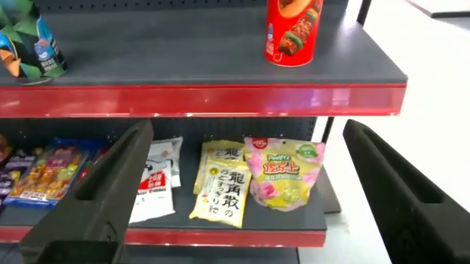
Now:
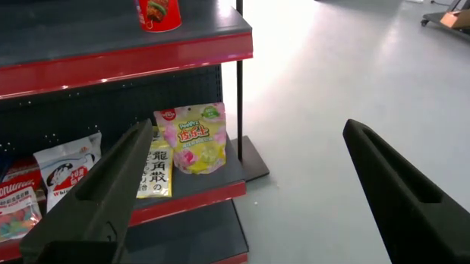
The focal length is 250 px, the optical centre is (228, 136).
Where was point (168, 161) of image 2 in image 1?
[244, 187]
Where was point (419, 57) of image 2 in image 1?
out of view
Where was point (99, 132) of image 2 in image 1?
[181, 136]
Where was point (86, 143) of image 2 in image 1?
[169, 147]
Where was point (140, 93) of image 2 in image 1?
hidden
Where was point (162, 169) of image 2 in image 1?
[237, 194]
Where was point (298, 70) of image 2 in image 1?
hidden
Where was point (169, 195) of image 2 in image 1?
[239, 225]
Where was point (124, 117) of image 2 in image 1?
[208, 127]
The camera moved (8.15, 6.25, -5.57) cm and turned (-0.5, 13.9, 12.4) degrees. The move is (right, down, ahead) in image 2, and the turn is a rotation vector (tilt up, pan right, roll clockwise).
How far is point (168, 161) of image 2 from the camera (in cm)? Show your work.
Same point in image 1: (244, 187)
Lens distortion: small
With the camera's turn undone = (244, 187) rotated by (0.5, -13.9, -12.4) degrees = (194, 187)
Disparity in x = 194 − 168 = 26 px
Pixels from centre = 194 − 228 = -34 px
Depth = (focal length × move right − pixels from centre × move ahead) ÷ disparity = (250 × 8.15 − (-34) × (-5.57)) ÷ 26 = (2037.5 − 189.38) ÷ 26 = 1848.12 ÷ 26 = 71.1 cm
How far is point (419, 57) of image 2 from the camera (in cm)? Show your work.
Same point in image 1: out of view, so can't triangulate
Estimated depth ≈ 218.6 cm
